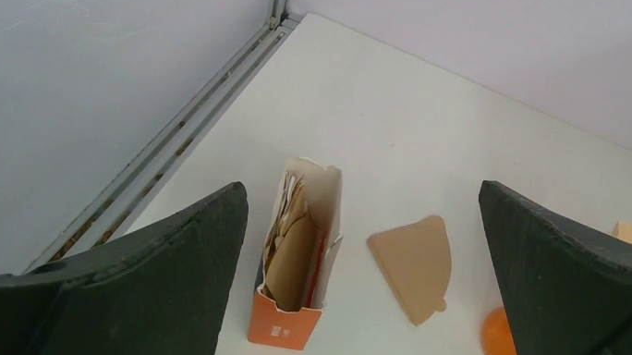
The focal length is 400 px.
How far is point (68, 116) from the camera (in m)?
0.38
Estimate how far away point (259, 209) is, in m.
0.48
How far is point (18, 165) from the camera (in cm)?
34.5
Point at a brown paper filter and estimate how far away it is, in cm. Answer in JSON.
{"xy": [410, 249], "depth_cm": 50.1}
